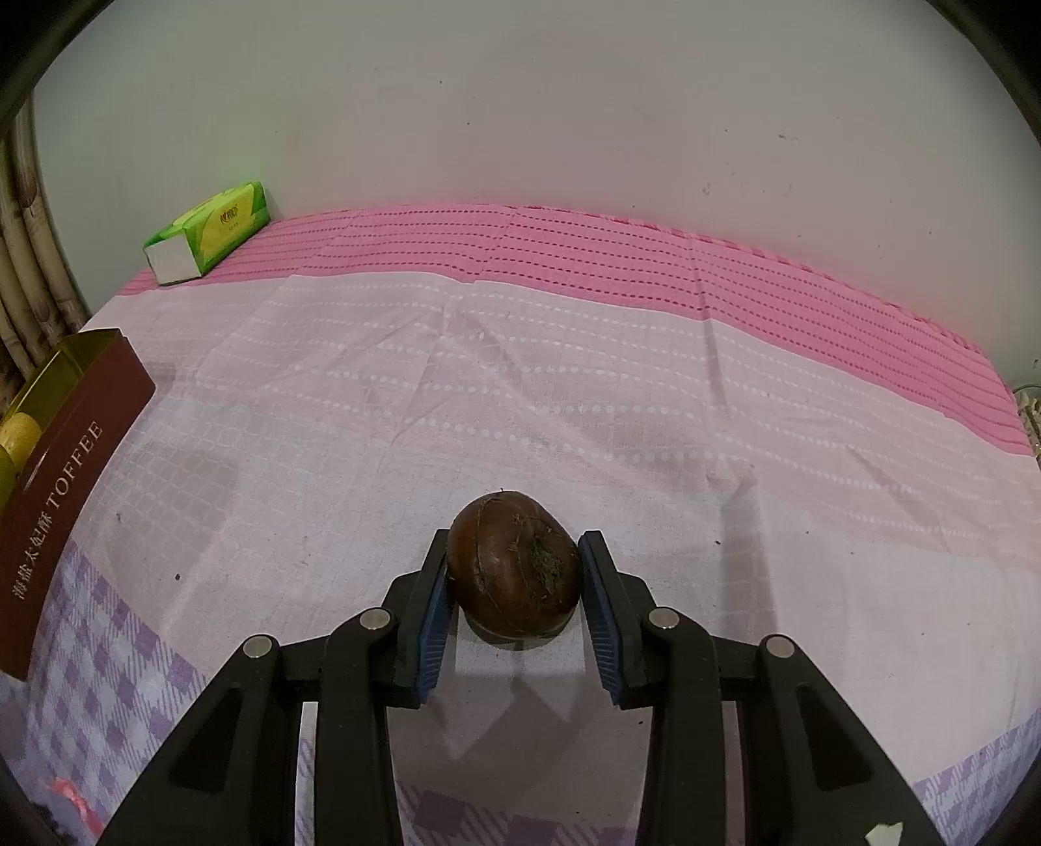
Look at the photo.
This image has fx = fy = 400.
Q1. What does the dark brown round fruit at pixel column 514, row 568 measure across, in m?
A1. 0.035 metres.

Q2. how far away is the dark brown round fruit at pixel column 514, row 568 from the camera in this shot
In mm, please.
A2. 94 millimetres.

